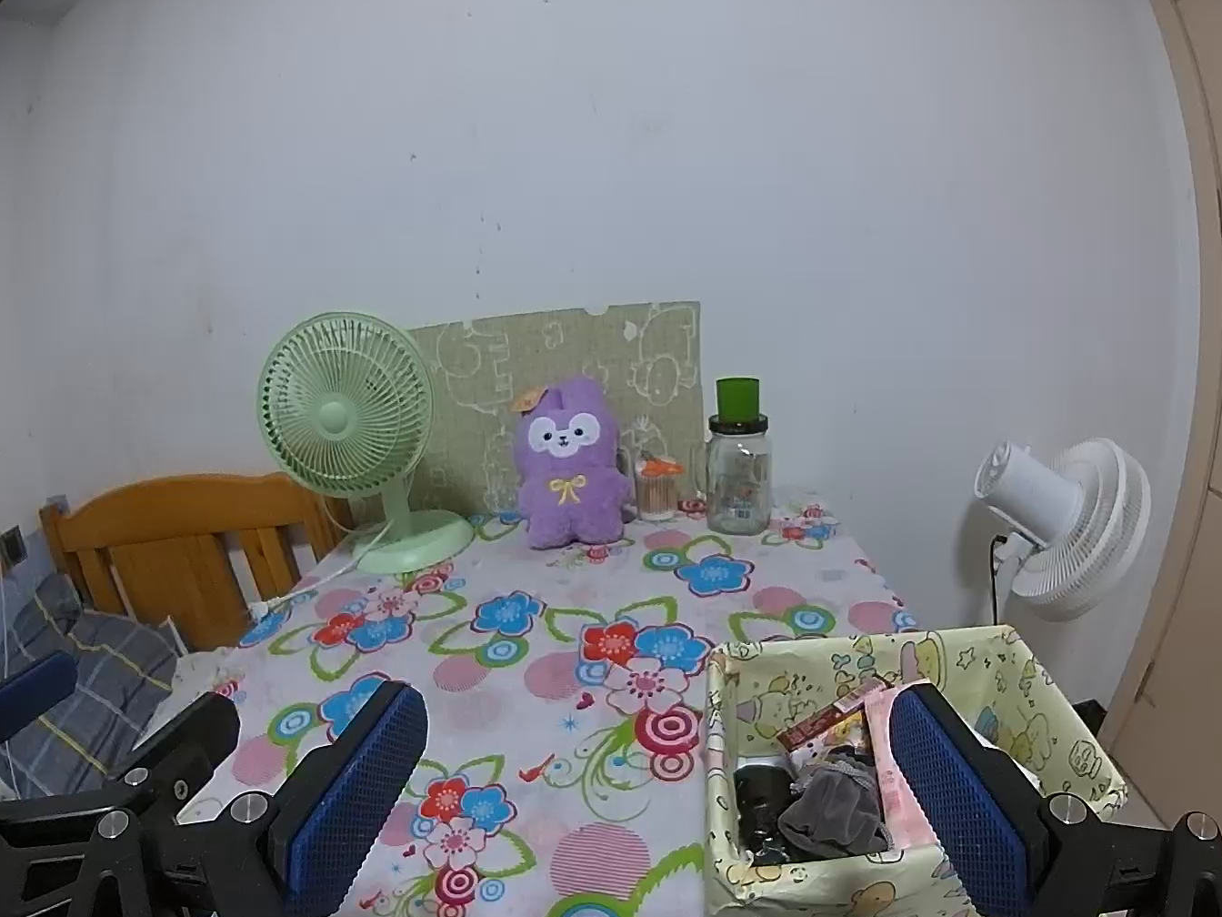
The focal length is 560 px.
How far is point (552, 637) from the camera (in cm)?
51.1
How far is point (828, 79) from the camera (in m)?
0.591
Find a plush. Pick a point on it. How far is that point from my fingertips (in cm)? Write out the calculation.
Where the fingertips would meet: pixel (661, 682), depth ≈ 12.9 cm
Plush: pixel (572, 485), depth ≈ 67.5 cm
Forward = object depth - fingertip depth = 67.5 - 12.9 = 54.6 cm
Right of the fingertips ≈ -10.4 cm
Down from the fingertips ≈ -8.8 cm
Straight-line distance = sqrt(forward^2 + right^2 + down^2) = sqrt(54.6^2 + (-10.4)^2 + (-8.8)^2) = 56.3 cm
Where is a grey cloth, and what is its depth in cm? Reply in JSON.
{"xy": [835, 818], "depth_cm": 23.0}
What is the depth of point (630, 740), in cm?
38.2
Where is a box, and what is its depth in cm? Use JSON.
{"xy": [880, 900], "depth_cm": 17.2}
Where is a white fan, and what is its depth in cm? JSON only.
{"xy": [1077, 514], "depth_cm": 63.9}
